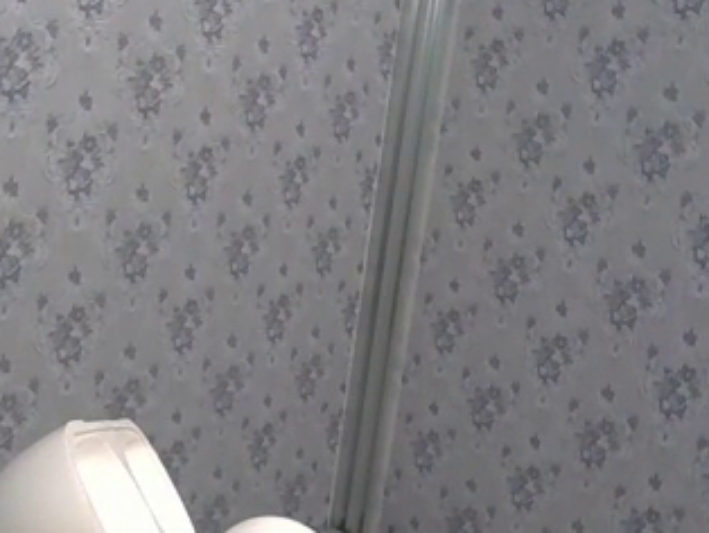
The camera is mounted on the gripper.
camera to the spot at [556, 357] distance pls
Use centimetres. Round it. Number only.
84

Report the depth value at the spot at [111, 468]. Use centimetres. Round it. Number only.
8

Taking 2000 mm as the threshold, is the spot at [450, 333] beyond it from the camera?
No

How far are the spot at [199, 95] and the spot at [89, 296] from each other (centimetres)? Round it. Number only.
19

